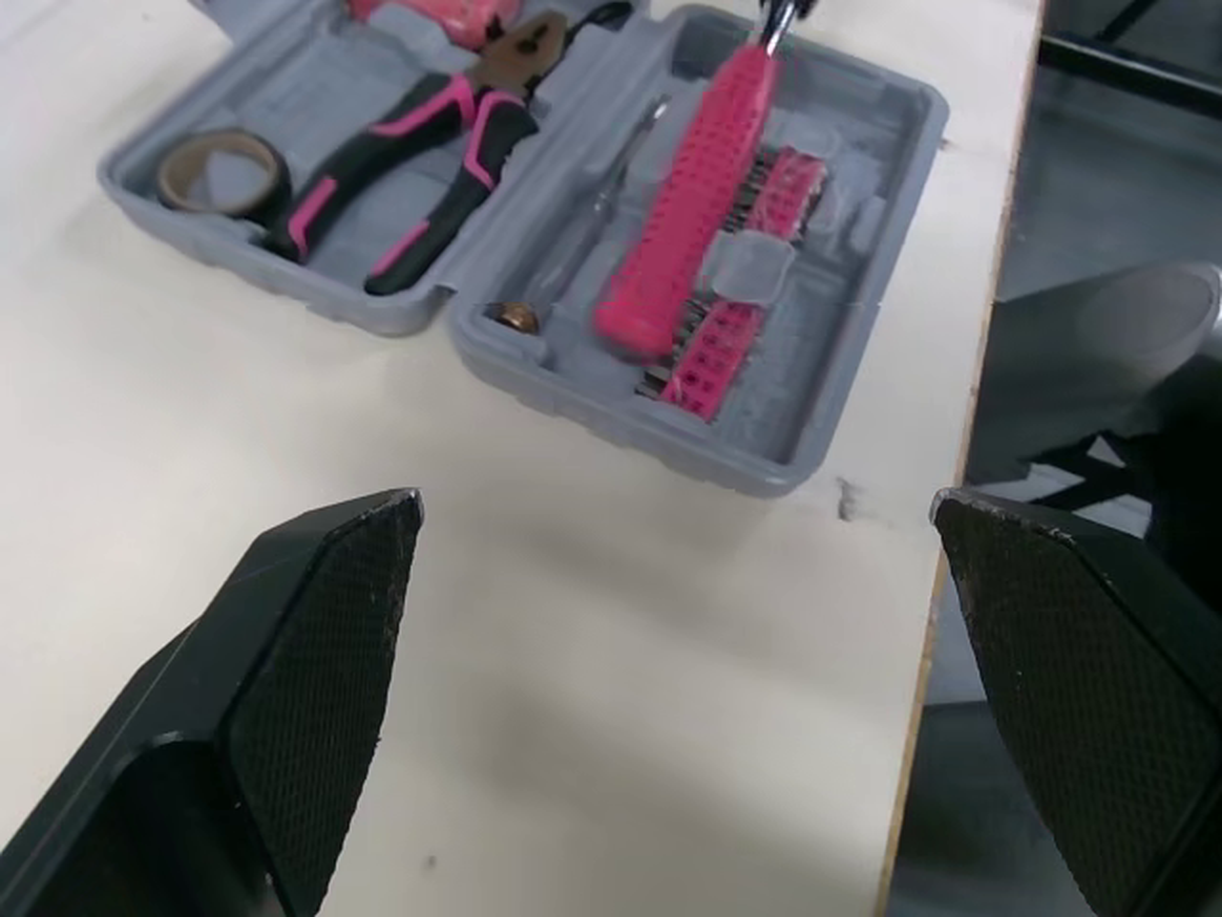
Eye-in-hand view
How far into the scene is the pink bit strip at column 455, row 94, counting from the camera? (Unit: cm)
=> 27.0
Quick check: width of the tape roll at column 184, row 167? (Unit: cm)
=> 4.3
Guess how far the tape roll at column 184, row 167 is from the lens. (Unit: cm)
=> 25.2
